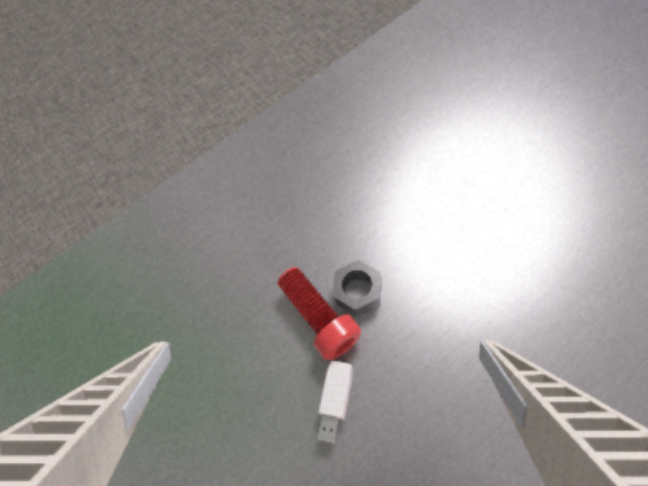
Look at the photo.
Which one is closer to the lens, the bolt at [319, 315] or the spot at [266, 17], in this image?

The bolt at [319, 315].

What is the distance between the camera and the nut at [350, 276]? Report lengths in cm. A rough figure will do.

26 cm.

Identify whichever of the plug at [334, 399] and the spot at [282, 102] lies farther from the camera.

The spot at [282, 102].

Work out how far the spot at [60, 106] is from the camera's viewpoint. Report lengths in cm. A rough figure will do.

167 cm.

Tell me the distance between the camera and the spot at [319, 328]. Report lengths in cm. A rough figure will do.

24 cm.

